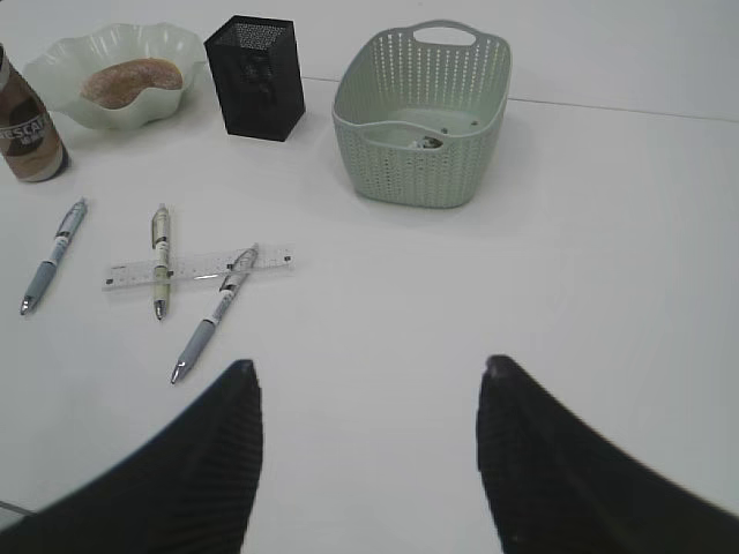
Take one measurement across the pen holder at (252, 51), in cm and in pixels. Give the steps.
Physical size ~ 9.2 cm
Edges: (215, 84), (299, 72)
Size in pixels = sqrt((299 - 215)**2 + (84 - 72)**2) = 85 px
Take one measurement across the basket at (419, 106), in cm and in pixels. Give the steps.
Physical size ~ 15.8 cm
Edges: (336, 93), (499, 128)
Size in pixels = sqrt((499 - 336)**2 + (128 - 93)**2) = 167 px
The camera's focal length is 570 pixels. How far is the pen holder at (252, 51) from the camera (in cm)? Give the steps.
Depth = focal length * physical size / size in pixels = 570 * 9.2 / 85 = 61.7 cm
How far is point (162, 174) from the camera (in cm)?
60.9
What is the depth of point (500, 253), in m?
0.50
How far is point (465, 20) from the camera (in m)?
0.85
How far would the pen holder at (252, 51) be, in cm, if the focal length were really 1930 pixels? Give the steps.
Depth = focal length * physical size / size in pixels = 1930 * 9.2 / 85 = 208.9 cm
